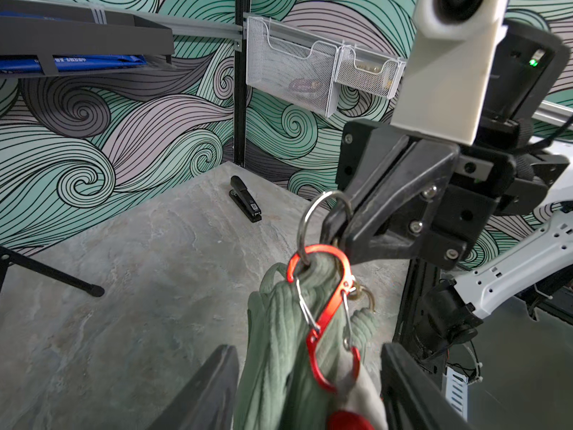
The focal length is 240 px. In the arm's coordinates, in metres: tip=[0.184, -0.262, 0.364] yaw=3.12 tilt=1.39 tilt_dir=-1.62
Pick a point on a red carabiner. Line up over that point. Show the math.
Red carabiner: pixel (330, 305)
Where the gripper would land: (306, 361)
Gap right in the image ~ 0.008 m
Gap up in the image ~ 0.016 m
Image right, in the arm's axes = (cos(yaw), sin(yaw)) = (cos(3.12), sin(3.12)) = (-1.000, 0.022)
Image up, in the arm's axes = (-sin(yaw), cos(yaw)) = (-0.022, -1.000)
Move = gap right * image right + gap up * image up = 0.008 * (-1.000, 0.022) + 0.016 * (-0.022, -1.000) = (-0.008, -0.016) m
New position = tip + move = (0.184, -0.262) + (-0.008, -0.016) = (0.176, -0.278) m
Length of the move = sqrt((-0.008)**2 + (-0.016)**2) = 0.018 m
Already lined up (within 0.02 m)? 0.018 < 0.02, so yes
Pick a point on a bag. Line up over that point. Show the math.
Bag: pixel (278, 335)
Where the gripper would land: (306, 361)
Gap right in the image ~ -0.013 m
Gap up in the image ~ 0.006 m
Image right, in the arm's axes = (cos(yaw), sin(yaw)) = (cos(3.12), sin(3.12)) = (-1.000, 0.022)
Image up, in the arm's axes = (-sin(yaw), cos(yaw)) = (-0.022, -1.000)
Move = gap right * image right + gap up * image up = -0.013 * (-1.000, 0.022) + 0.006 * (-0.022, -1.000) = (0.013, -0.006) m
New position = tip + move = (0.184, -0.262) + (0.013, -0.006) = (0.197, -0.268) m
Length of the move = sqrt(0.013**2 + (-0.006)**2) = 0.014 m
Already lined up (within 0.02 m)? 0.014 < 0.02, so yes
